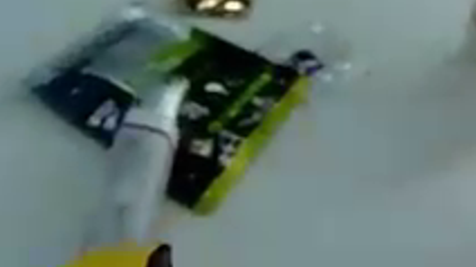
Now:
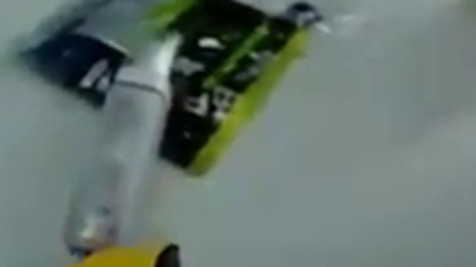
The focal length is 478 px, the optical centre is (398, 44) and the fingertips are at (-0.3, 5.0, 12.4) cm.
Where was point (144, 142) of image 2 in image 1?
[151, 182]
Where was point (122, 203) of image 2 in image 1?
[129, 240]
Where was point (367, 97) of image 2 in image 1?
[367, 143]
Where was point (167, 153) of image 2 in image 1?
[173, 194]
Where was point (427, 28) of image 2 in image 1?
[427, 76]
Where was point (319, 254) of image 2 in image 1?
out of view
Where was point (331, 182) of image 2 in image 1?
[332, 224]
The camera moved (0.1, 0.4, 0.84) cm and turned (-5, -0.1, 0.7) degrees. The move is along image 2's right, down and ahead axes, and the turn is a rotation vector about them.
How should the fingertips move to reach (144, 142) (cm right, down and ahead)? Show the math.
Match in image 1: (151, 182)
Lens distortion: too large to triangulate
Estimated depth ≈ 18.0 cm
Right of the camera ≈ -10.8 cm
Down from the camera ≈ 4.2 cm
From the fingertips = (right, down, depth) − fingertips = (-10.8, 4.2, 18.0) − (-0.3, 5.0, 12.4) = (-10.5, -0.8, 5.6) cm
Between the fingers? no
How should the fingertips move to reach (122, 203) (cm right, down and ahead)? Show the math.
Match in image 1: (129, 240)
Lens distortion: too large to triangulate
Estimated depth ≈ 15.6 cm
Right of the camera ≈ -10.8 cm
Down from the camera ≈ 6.2 cm
From the fingertips = (right, down, depth) − fingertips = (-10.8, 6.2, 15.6) − (-0.3, 5.0, 12.4) = (-10.5, 1.2, 3.2) cm
Between the fingers? no
